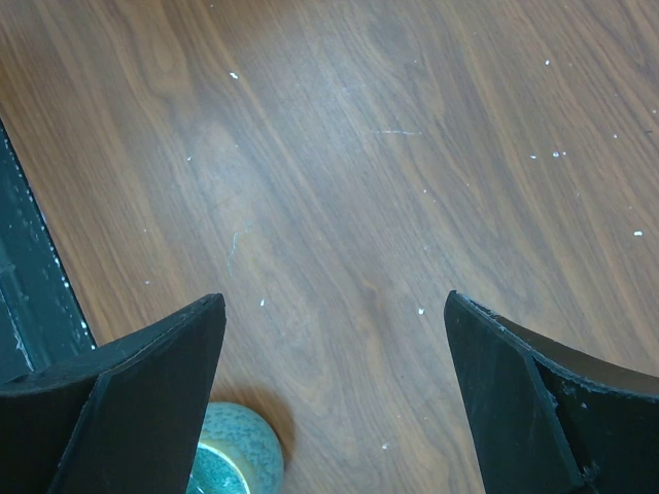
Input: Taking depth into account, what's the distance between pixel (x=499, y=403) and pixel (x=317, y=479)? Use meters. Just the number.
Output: 0.305
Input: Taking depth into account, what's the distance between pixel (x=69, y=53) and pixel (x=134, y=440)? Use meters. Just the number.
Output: 0.447
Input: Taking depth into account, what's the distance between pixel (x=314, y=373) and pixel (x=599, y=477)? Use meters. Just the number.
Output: 0.306
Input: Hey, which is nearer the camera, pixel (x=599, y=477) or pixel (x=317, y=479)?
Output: pixel (x=599, y=477)
